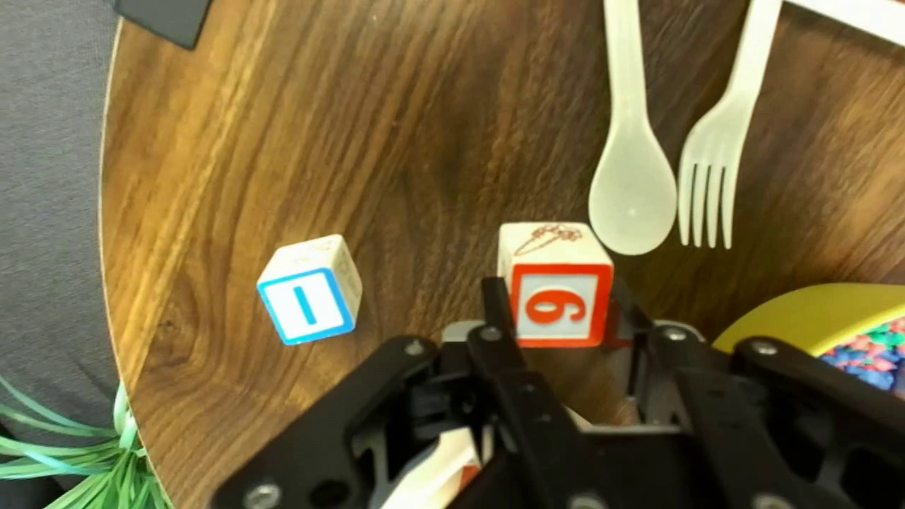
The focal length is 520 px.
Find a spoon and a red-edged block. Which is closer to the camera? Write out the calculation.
Spoon: pixel (633, 190), depth ≈ 21.2 cm
Red-edged block: pixel (554, 283), depth ≈ 15.3 cm
Comparison: 15.3 < 21.2
Closer to the camera: red-edged block
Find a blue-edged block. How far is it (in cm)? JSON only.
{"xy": [306, 307], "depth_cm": 19.6}
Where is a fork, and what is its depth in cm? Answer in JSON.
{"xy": [714, 155], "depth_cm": 21.3}
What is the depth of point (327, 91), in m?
0.195
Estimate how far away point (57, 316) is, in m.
0.894
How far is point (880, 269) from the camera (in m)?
0.245
